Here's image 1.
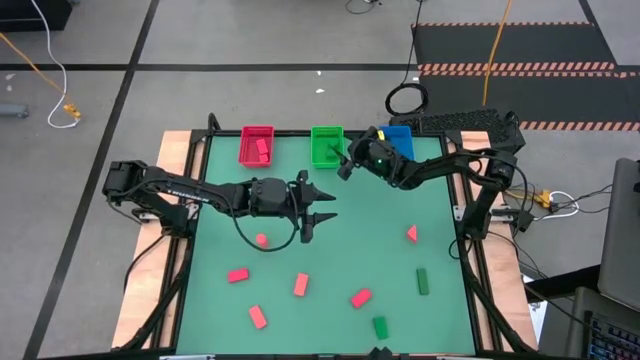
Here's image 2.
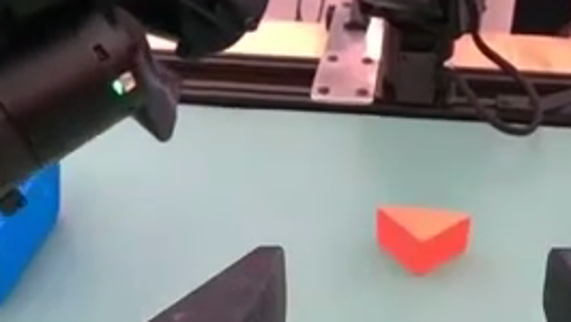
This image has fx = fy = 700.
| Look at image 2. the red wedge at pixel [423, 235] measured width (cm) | 4.0 |
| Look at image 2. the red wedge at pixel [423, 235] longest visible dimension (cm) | 5.7 |
